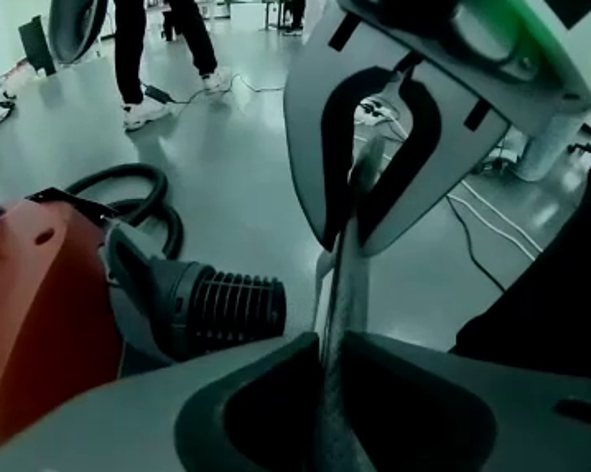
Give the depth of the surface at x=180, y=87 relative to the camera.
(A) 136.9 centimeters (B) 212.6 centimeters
A
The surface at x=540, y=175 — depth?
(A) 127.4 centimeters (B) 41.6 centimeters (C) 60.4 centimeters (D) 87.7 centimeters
D
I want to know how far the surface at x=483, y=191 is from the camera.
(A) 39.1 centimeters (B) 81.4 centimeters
B
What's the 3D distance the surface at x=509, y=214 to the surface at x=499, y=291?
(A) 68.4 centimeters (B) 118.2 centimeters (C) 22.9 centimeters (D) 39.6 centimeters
D
